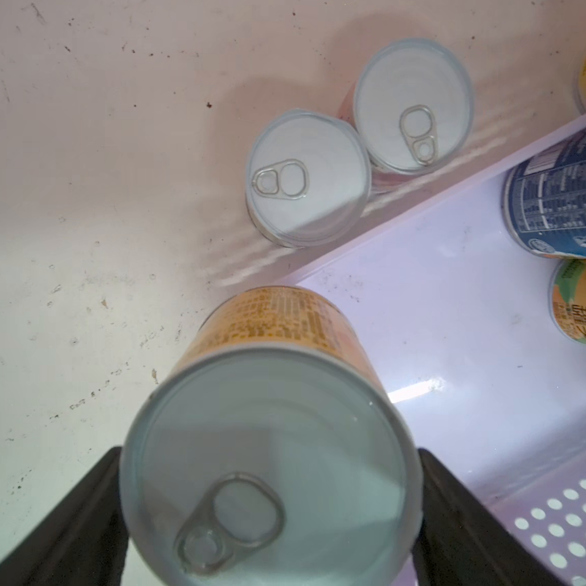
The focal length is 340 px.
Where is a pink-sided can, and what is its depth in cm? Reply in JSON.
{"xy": [406, 105], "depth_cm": 20.5}
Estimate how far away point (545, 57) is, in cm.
27.1
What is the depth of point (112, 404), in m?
0.258
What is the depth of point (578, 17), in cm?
27.1
